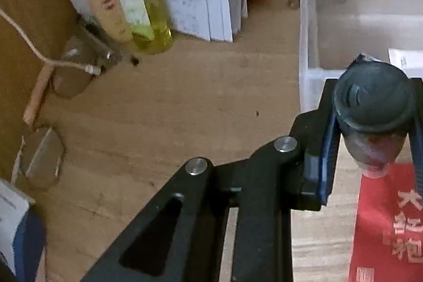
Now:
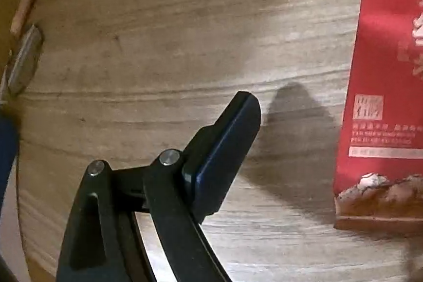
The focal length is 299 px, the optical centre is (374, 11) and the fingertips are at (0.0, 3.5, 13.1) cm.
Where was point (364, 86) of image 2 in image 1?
[362, 261]
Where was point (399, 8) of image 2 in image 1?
[385, 207]
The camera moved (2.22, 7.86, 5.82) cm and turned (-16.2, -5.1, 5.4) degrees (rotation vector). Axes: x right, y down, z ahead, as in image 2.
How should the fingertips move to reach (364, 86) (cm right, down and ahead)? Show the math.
Same point in image 1: (362, 261)
Lens distortion: too large to triangulate
Depth ≈ 11.0 cm
Right of the camera = (x − centre x) × depth / focal length = (364 − 374) × 11.0 / 299 = -0.4 cm
Down from the camera = (y − centre y) × depth / focal length = (86 − 11) × 11.0 / 299 = 2.8 cm
Offset = (right, down, depth) − fingertips = (-0.4, 2.8, 11.0) − (0.0, 3.5, 13.1) = (-0.4, -0.7, -2.1) cm
Between the fingers? maybe
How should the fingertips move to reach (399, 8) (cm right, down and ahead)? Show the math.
Same point in image 1: (385, 207)
Lens distortion: too large to triangulate
Depth ≈ 13.9 cm
Right of the camera = (x − centre x) × depth / focal length = (399 − 374) × 13.9 / 299 = 1.2 cm
Down from the camera = (y − centre y) × depth / focal length = (8 − 11) × 13.9 / 299 = -0.1 cm
Offset = (right, down, depth) − fingertips = (1.2, -0.1, 13.9) − (0.0, 3.5, 13.1) = (1.2, -3.6, 0.8) cm
Between the fingers? no
